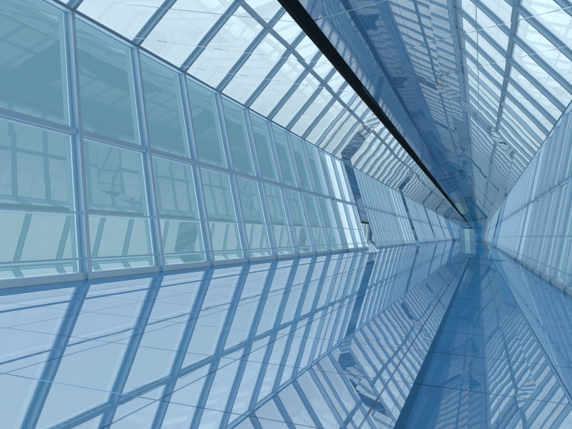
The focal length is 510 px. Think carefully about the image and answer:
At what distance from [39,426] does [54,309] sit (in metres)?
3.21

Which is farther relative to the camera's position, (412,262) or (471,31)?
(412,262)

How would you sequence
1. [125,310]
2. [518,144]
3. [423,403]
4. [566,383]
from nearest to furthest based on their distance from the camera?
[423,403] < [566,383] < [125,310] < [518,144]

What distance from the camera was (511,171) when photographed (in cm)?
2155

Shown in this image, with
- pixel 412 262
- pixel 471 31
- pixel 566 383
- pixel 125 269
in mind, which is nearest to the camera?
pixel 566 383

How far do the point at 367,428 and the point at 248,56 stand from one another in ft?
25.3

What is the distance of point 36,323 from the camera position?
479 cm

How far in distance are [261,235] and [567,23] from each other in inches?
1077

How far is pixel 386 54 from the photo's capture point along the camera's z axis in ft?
27.1

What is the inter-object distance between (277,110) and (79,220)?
323 inches

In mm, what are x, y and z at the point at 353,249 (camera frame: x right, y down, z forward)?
(2954, 1391, 23698)

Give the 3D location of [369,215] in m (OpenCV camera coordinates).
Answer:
(8.01, -0.03, 51.22)

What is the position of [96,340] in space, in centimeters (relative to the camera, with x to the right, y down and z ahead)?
(-140, 88, 426)

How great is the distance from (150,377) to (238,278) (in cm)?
603

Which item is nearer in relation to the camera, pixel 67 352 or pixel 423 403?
pixel 423 403

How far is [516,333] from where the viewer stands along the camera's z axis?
536 cm

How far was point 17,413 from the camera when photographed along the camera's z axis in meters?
2.72

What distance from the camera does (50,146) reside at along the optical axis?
47.0 m

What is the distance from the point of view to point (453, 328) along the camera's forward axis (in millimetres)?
5469

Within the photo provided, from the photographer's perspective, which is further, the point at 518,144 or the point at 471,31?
the point at 518,144

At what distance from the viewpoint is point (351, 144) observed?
774 inches

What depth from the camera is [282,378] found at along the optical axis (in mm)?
3469

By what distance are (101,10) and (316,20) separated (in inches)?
162
